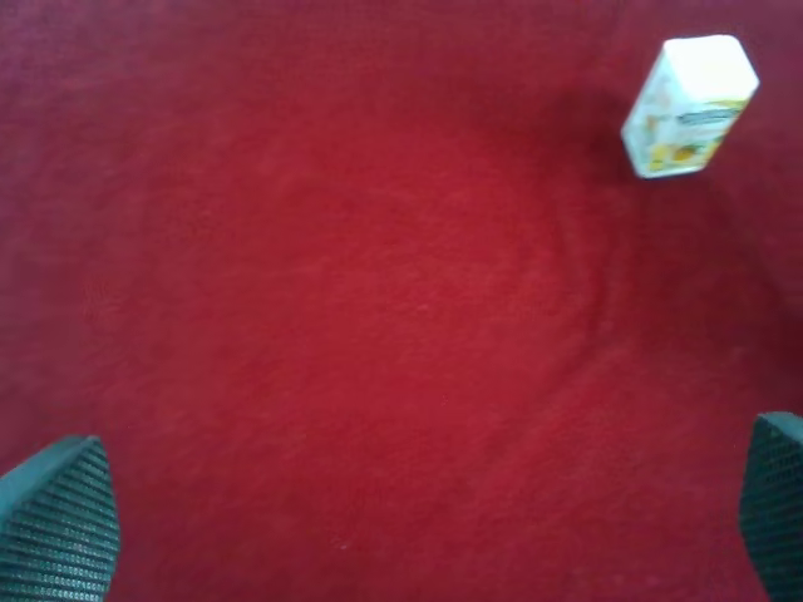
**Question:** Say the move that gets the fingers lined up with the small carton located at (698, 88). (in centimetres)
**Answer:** 16.1 centimetres to the right and 1.2 centimetres up.

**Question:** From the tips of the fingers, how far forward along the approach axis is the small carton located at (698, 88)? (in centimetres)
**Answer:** About 33.5 centimetres along the axis.

